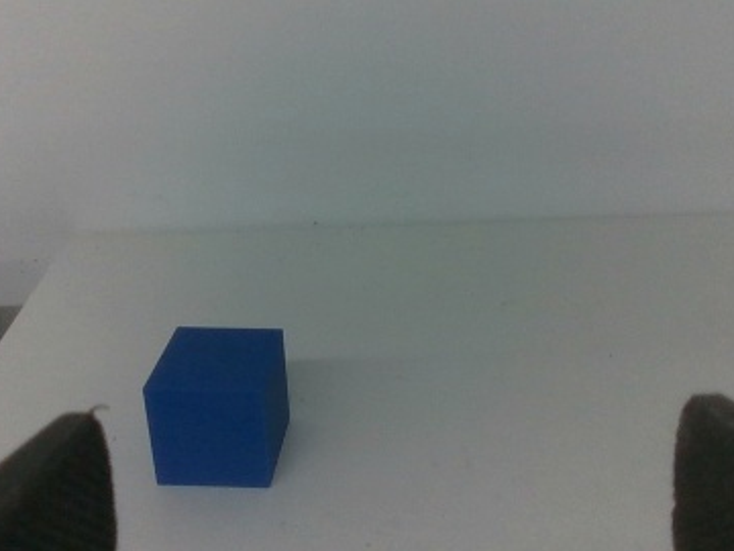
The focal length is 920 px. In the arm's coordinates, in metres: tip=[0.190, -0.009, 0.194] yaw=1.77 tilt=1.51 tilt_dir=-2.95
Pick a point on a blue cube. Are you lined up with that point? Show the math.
Blue cube: at (217, 403)
Going straight down, the gripper lands: below the picture
Gap right in the picture ≈ -0.065 m
Gap up in the picture ≈ 0.224 m
Picture right, in the arm's axes = (cos(yaw), sin(yaw)) = (cos(1.77), sin(1.77)) = (-0.198, 0.980)
Picture up, in the arm's axes = (-sin(yaw), cos(yaw)) = (-0.980, -0.198)
Move = gap right * picture right + gap up * picture up = -0.065 * (-0.198, 0.980) + 0.224 * (-0.980, -0.198) = (-0.207, -0.108) m
Target = tip + move = (0.190, -0.009) + (-0.207, -0.108) = (-0.017, -0.117) m
Distance to move = sqrt((-0.207)^2 + (-0.108)^2) = 0.233 m
Lined up (within 0.02 m)? 0.233 >= 0.02, so no
